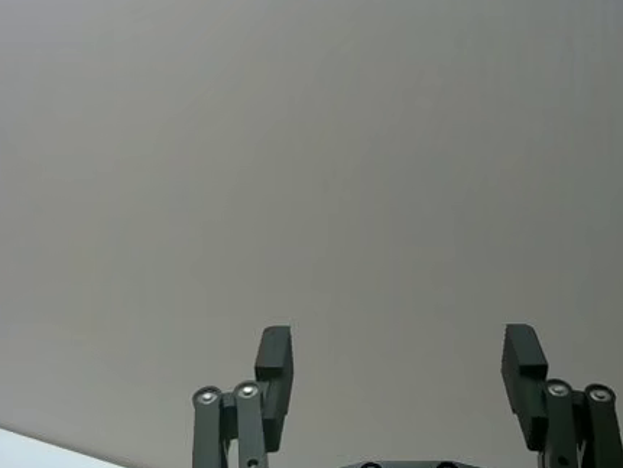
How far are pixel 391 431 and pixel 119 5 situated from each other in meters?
0.366

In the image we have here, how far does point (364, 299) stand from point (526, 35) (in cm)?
18.2

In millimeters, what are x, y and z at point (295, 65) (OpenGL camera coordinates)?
(-10, 108, -365)

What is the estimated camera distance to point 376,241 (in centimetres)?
35.1

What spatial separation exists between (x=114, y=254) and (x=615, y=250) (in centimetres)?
37.1

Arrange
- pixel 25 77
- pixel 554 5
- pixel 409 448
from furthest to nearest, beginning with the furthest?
pixel 25 77 → pixel 409 448 → pixel 554 5

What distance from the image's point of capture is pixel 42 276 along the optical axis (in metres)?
0.528

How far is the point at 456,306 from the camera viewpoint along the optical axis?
329 mm

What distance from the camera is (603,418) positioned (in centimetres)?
13.6

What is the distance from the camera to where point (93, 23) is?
1.492 ft

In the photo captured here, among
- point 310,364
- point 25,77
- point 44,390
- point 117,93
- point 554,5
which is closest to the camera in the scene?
point 554,5

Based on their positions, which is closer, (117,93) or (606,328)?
(606,328)

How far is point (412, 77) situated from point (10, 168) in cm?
38.8

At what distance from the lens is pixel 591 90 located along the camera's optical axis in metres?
0.276

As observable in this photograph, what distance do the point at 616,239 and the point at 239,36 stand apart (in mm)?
268

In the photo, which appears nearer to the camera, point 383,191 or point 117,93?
point 383,191

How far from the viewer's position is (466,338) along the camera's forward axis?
32.8 centimetres

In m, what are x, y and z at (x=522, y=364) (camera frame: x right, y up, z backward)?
(0.059, -0.037, -0.155)

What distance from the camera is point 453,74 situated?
31.2cm

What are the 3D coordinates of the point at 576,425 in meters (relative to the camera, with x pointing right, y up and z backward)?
(0.068, -0.049, -0.140)

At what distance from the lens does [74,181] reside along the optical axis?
0.490 m

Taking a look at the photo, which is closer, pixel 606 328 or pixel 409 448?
pixel 606 328

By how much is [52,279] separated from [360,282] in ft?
0.999
